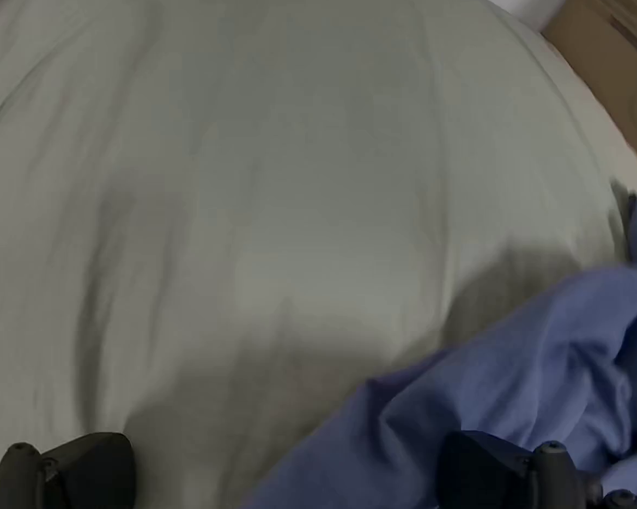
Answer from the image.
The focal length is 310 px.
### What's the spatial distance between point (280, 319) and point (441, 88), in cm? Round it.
Approximately 18cm.

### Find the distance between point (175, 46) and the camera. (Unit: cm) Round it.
Approximately 14cm.

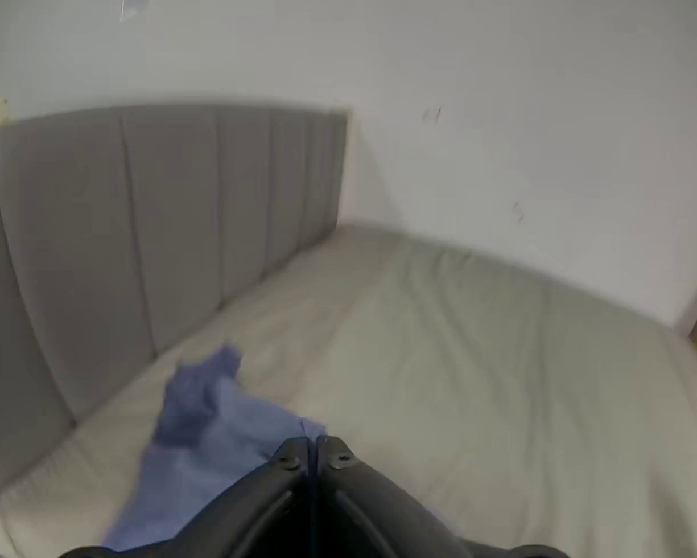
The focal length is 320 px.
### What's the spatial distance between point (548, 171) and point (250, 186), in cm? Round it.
Approximately 88cm.

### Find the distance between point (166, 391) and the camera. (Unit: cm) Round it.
Approximately 37cm.

